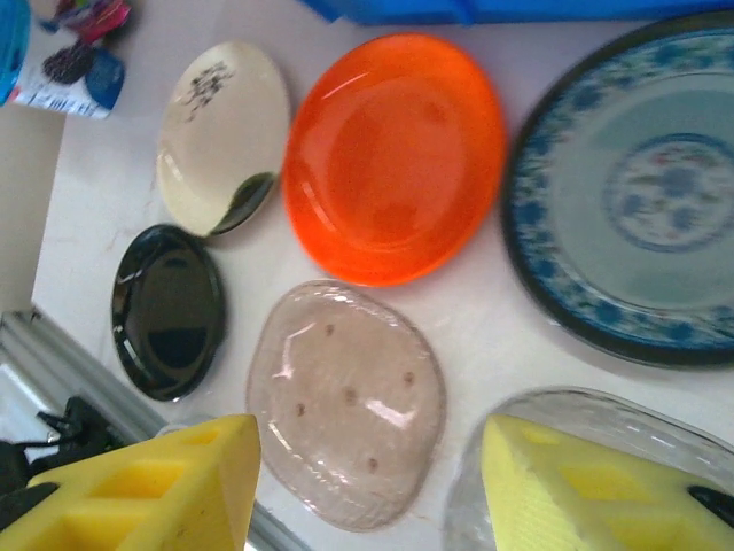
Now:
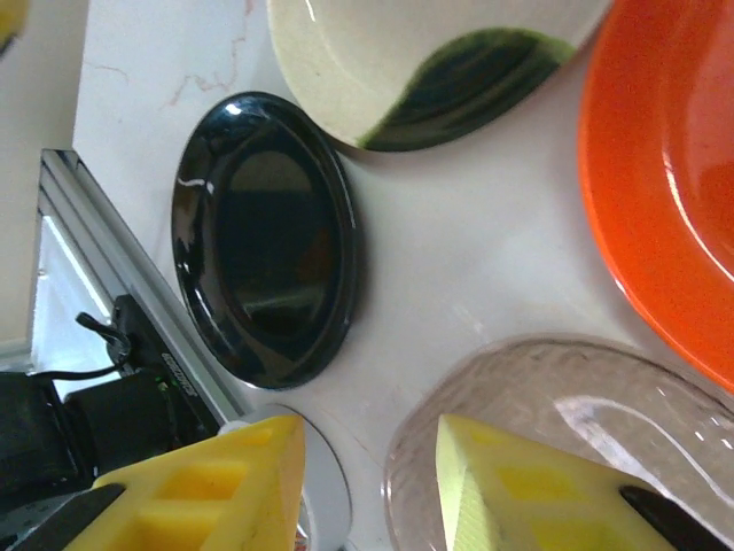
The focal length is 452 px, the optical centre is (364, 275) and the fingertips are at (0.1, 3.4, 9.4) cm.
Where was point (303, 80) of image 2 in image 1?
[180, 211]
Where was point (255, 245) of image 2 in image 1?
[164, 305]
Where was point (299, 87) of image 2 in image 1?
[179, 216]
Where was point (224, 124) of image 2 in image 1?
[142, 244]
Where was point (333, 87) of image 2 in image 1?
[194, 211]
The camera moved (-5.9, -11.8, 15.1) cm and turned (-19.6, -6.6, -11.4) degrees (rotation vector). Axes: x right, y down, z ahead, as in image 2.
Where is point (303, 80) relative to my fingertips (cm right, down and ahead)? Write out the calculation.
Same point in image 1: (180, 211)
Lens distortion: small
With the camera's turn undone = (180, 211) rotated by (19.6, 6.6, 11.4) degrees = (253, 10)
Shift in y = 10 − 80 = -70 px
Pixels from centre = 10 − 275 = -265 px
Depth = (focal length × move down − pixels from centre × move ahead) / shift = (452 × (-11.8) − (-265) × 15.1) / (-70) = (-5333.6 − (-4001.5)) / (-70) = -1332.1 / (-70) = 19.0 cm
Right of the camera = (x − centre x) × depth / focal length = (303 − 364) × 19.0 / 452 = -2.6 cm
Down from the camera = (y − centre y) × depth / focal length = (80 − 275) × 19.0 / 452 = -8.2 cm
From the fingertips = (right, down, depth) − fingertips = (-2.6, -8.2, 19.0) − (0.1, 3.4, 9.4) = (-2.7, -11.6, 9.6) cm
Between the fingers? no
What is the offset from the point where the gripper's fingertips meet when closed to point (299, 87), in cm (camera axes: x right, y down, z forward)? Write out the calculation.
Same point in image 1: (179, 216)
Lens distortion: small
With the camera's turn undone = (179, 216) rotated by (19.6, 6.6, 11.4) degrees = (251, 16)
Shift in y = 16 − 87 = -71 px
Pixels from centre = 16 − 275 = -259 px
Depth = (focal length × move down − pixels from centre × move ahead) / shift = (452 × (-11.8) − (-259) × 15.1) / (-71) = (-5333.6 − (-3910.9)) / (-71) = -1422.7 / (-71) = 20.0 cm
Right of the camera = (x − centre x) × depth / focal length = (299 − 364) × 20.0 / 452 = -2.9 cm
Down from the camera = (y − centre y) × depth / focal length = (87 − 275) × 20.0 / 452 = -8.3 cm
From the fingertips = (right, down, depth) − fingertips = (-2.9, -8.3, 20.0) − (0.1, 3.4, 9.4) = (-3.0, -11.7, 10.6) cm
Between the fingers? no
